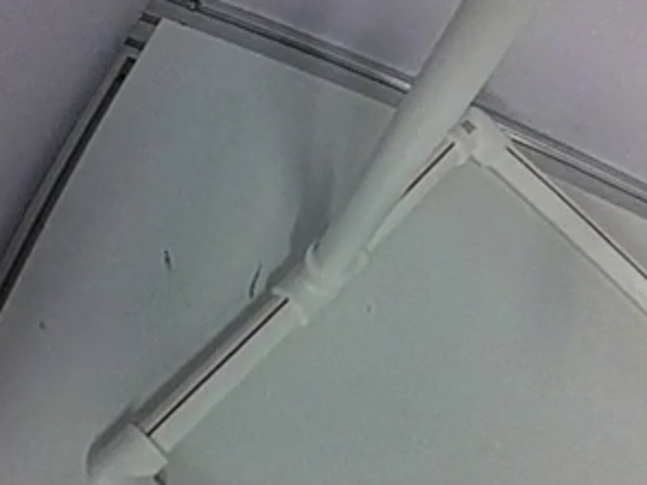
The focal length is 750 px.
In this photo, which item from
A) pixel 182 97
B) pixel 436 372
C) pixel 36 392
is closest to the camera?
pixel 36 392

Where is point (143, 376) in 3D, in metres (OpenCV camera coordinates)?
(-0.119, 0.088, 0.478)

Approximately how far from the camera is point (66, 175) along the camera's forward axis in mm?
526

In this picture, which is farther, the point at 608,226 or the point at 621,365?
the point at 608,226

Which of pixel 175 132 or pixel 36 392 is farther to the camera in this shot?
pixel 175 132

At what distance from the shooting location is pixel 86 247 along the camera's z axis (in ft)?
1.661

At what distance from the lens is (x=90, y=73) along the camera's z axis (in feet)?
1.785

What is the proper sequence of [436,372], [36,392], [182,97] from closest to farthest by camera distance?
1. [36,392]
2. [436,372]
3. [182,97]

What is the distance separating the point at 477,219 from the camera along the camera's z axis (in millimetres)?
580

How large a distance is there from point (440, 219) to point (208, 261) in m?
0.181

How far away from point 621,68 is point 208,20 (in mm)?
345

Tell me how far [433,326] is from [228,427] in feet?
0.544

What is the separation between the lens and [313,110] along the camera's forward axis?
0.592 meters

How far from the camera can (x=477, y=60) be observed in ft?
0.908

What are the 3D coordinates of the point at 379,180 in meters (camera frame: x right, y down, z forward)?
(0.027, -0.031, 0.365)

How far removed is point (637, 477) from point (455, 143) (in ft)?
0.976

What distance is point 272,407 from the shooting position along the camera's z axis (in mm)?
488

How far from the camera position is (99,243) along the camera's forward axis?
50.9 cm

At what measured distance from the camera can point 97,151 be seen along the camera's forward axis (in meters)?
0.538

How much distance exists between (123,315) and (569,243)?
1.165 feet

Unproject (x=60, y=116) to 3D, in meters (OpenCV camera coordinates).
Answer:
(-0.192, -0.092, 0.517)

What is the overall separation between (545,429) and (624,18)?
31.4 cm

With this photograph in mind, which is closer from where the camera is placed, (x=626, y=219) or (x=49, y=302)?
(x=49, y=302)
